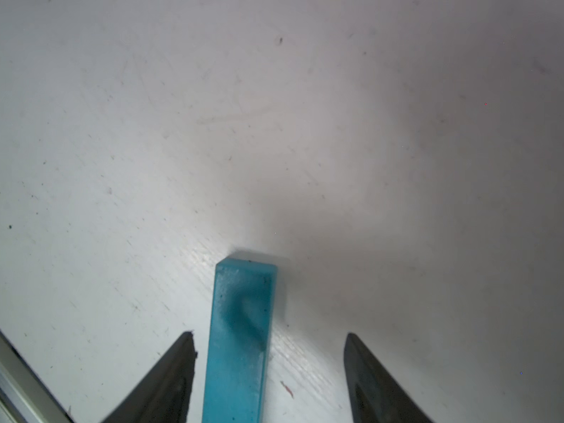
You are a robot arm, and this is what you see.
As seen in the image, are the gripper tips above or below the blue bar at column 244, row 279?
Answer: below
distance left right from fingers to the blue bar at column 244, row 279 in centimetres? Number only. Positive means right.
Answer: -1.0
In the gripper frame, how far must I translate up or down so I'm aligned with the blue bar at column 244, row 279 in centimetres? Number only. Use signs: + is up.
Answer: 1.0
